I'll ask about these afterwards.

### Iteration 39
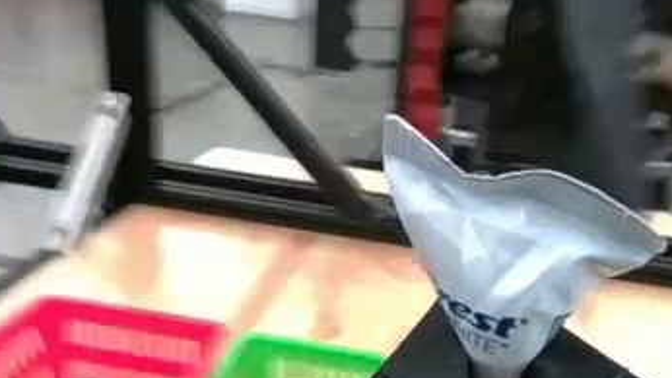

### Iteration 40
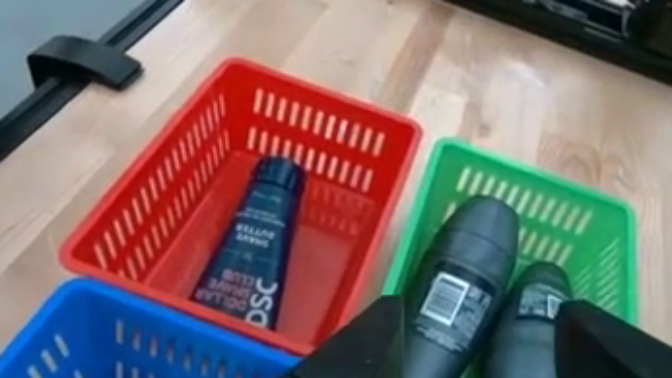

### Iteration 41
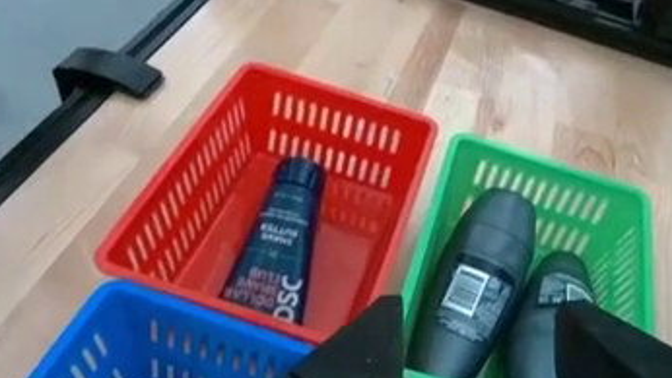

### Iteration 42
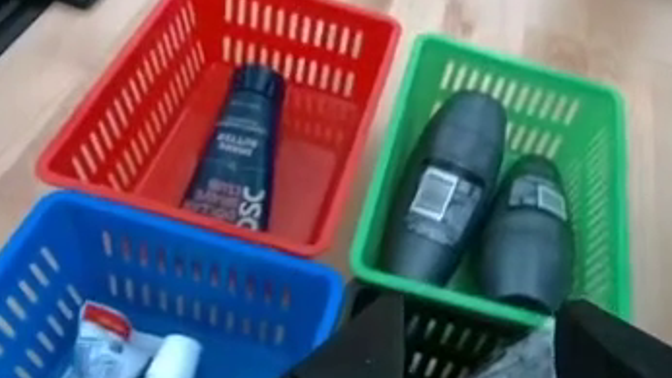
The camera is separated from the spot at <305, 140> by 13.6 inches.
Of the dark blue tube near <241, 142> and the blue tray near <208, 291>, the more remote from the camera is the dark blue tube.
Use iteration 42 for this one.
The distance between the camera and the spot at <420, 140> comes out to 12.4 inches.
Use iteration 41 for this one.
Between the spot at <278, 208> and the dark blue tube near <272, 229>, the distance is 0.5 inches.
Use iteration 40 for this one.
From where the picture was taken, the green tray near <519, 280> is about 12.6 inches away.
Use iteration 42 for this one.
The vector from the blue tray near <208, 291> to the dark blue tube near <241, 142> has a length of 3.2 inches.
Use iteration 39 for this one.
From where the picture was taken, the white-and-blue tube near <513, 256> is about 3.2 inches away.
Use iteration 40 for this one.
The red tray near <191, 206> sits 13.4 inches from the camera.
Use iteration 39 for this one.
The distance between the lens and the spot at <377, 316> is 18.6 inches.
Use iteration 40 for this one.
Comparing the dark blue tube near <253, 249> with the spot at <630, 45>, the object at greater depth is the spot at <630, 45>.
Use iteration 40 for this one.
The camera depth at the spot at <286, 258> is 12.4 inches.
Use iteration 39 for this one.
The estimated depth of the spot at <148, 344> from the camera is 14.5 inches.
